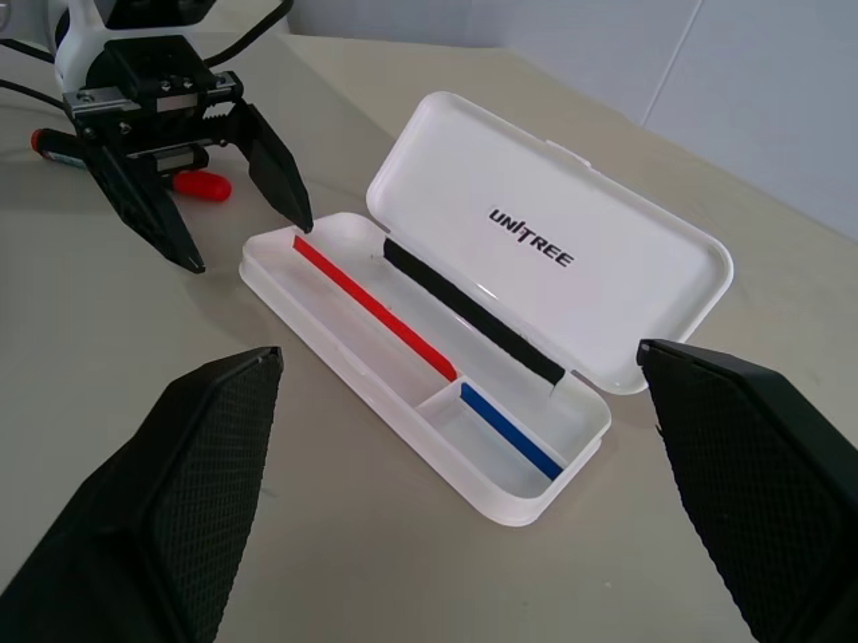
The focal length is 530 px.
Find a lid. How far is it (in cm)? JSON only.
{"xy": [591, 271], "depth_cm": 24.7}
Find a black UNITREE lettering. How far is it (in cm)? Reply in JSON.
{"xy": [555, 253], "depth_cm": 25.7}
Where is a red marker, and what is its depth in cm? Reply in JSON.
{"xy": [55, 146], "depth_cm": 31.4}
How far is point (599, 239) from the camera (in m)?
0.246
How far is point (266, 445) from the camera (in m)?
0.094
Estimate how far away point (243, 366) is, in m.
0.084
